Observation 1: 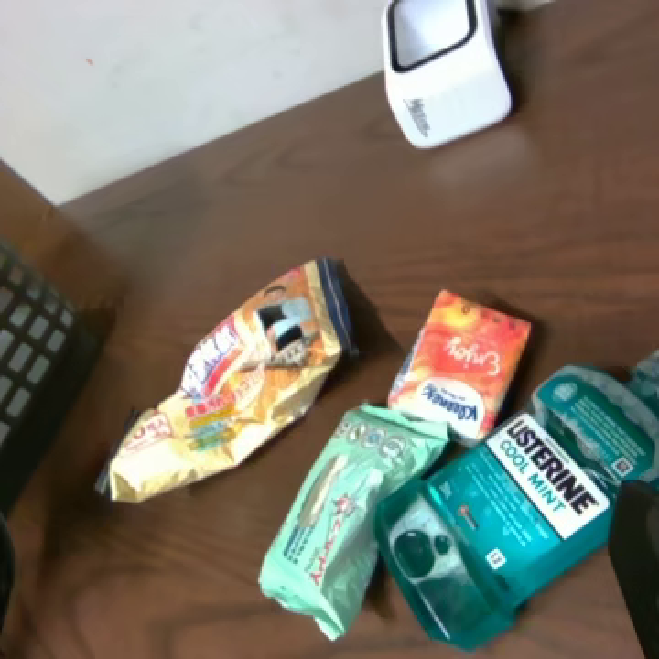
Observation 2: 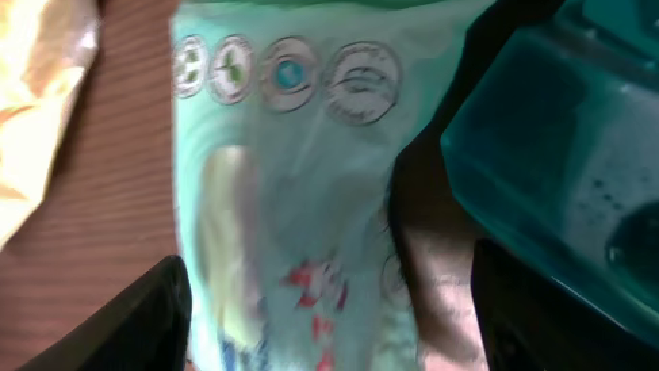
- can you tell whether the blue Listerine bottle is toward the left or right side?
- right
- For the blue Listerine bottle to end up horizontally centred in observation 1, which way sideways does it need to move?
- left
